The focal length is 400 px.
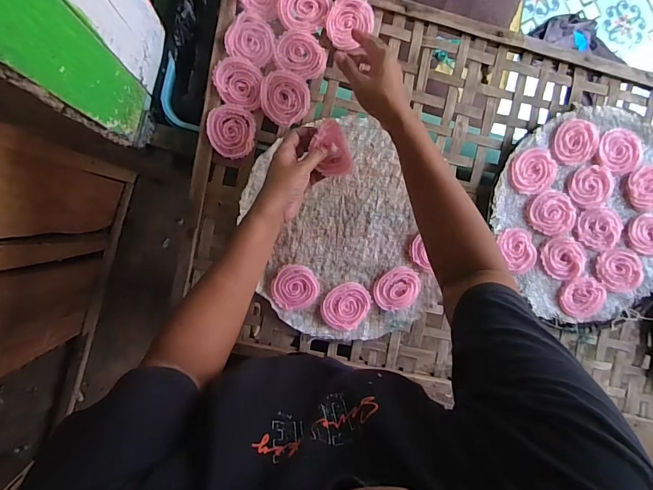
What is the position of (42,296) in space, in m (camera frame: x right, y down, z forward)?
(-0.720, 0.130, 1.008)

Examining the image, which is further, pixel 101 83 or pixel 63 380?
pixel 63 380

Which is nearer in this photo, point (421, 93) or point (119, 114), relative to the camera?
point (119, 114)

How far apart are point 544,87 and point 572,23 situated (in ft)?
4.546

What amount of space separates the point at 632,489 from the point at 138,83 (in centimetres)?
67.7

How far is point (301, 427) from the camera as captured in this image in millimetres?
338

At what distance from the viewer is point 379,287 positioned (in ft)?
2.215

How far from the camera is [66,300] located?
1.153m

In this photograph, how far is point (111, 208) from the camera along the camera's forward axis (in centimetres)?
128.6

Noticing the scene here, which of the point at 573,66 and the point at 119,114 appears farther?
the point at 573,66

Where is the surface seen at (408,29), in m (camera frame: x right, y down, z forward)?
(0.134, -0.350, 0.643)

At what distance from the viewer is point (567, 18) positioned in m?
1.700

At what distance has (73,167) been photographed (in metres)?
0.966

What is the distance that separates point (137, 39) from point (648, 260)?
0.897 meters

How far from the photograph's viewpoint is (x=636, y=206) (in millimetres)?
697

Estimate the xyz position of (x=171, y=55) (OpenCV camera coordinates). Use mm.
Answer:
(-247, -301, 631)

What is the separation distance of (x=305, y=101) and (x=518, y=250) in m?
0.436

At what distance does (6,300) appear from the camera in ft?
2.805

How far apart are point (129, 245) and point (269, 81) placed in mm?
1047

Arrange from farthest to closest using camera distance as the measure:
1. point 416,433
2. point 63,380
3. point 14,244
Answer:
point 63,380, point 14,244, point 416,433

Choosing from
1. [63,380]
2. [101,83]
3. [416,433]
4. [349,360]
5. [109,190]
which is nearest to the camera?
[416,433]

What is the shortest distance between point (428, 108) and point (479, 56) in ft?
0.410

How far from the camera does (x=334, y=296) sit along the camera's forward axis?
26.17 inches
